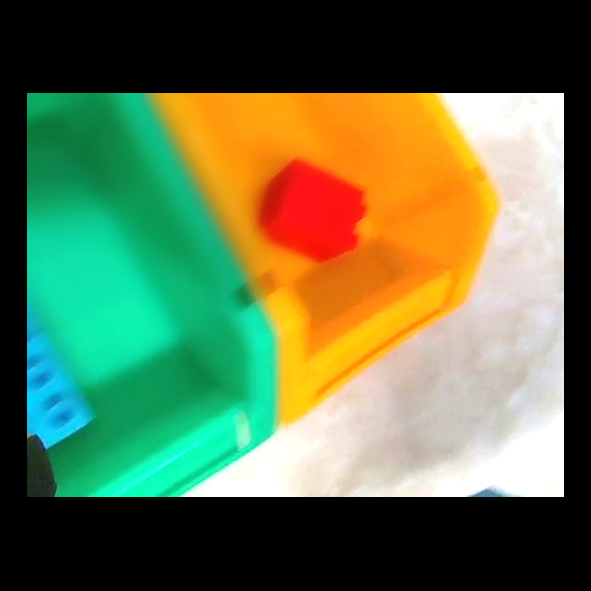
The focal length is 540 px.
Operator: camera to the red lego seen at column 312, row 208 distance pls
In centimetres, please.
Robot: 24.5
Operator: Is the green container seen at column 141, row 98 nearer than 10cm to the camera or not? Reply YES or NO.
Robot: NO.
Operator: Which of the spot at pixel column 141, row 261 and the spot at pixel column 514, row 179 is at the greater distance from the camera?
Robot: spot at pixel column 514, row 179
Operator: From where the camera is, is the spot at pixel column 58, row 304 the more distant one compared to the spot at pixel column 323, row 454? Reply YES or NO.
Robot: NO.
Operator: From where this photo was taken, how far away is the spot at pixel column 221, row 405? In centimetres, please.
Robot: 21.2
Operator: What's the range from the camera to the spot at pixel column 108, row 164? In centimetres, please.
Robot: 22.0
